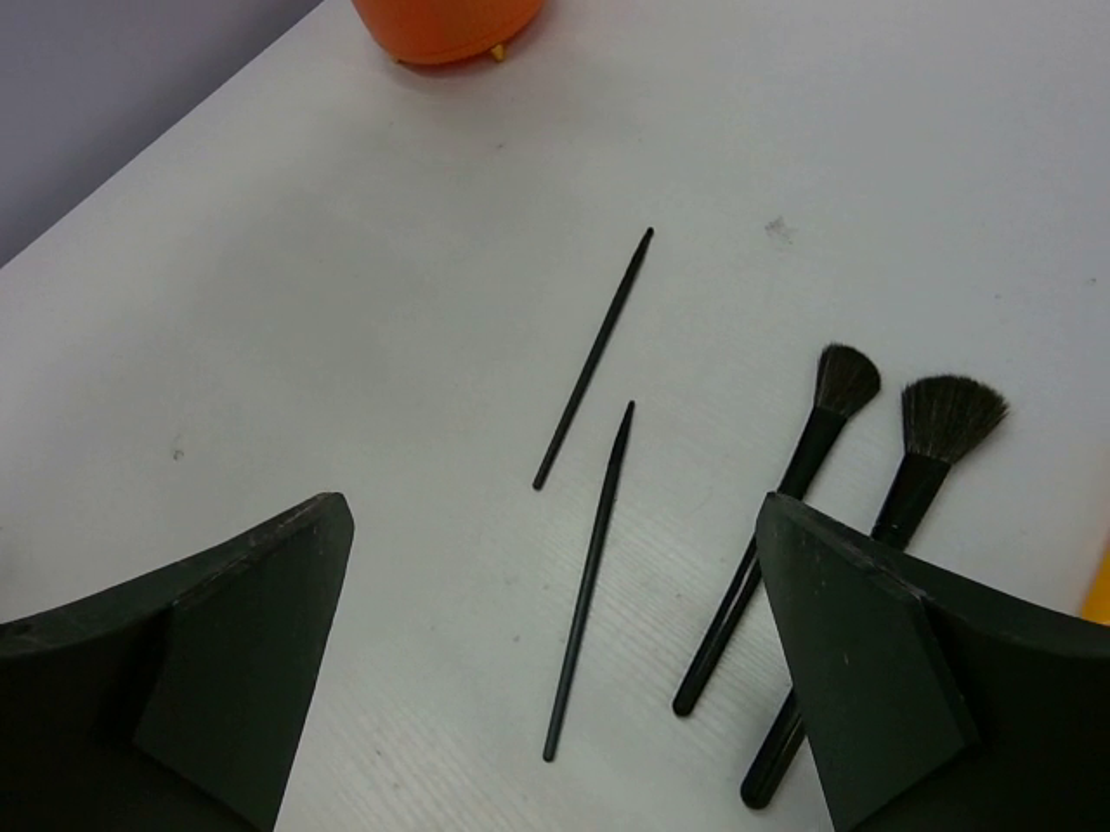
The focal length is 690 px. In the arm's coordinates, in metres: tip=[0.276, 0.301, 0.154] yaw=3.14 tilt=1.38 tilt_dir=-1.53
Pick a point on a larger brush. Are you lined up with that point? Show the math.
Larger brush: at (949, 411)
Where the gripper would land if it went straight down: (639, 646)
Error right in the picture ≈ 0.135 m
Error up in the picture ≈ 0.084 m
Picture right, in the arm's axes = (cos(yaw), sin(yaw)) = (cos(3.14), sin(3.14)) = (-1.000, 0.002)
Picture up, in the arm's axes = (-sin(yaw), cos(yaw)) = (-0.002, -1.000)
Move = error right · picture right + error up · picture up = 0.135 · (-1.000, 0.002) + 0.084 · (-0.002, -1.000) = (-0.135, -0.084) m
Goal = tip + move = (0.276, 0.301) + (-0.135, -0.084) = (0.141, 0.217) m
Distance to move = √((-0.135)² + (-0.084)²) = 0.159 m
Lined up (within 0.02 m)? 0.159 ≥ 0.02, so no
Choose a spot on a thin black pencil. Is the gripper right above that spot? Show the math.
Thin black pencil: at (642, 250)
Where the gripper would land if it went straight down: (639, 646)
Error right in the picture ≈ 0.016 m
Error up in the picture ≈ 0.206 m
Picture right, in the arm's axes = (cos(yaw), sin(yaw)) = (cos(3.14), sin(3.14)) = (-1.000, 0.002)
Picture up, in the arm's axes = (-sin(yaw), cos(yaw)) = (-0.002, -1.000)
Move = error right · picture right + error up · picture up = 0.016 · (-1.000, 0.002) + 0.206 · (-0.002, -1.000) = (-0.016, -0.206) m
Goal = tip + move = (0.276, 0.301) + (-0.016, -0.206) = (0.260, 0.095) m
Distance to move = √((-0.016)² + (-0.206)²) = 0.207 m
Lined up (within 0.02 m)? 0.207 ≥ 0.02, so no
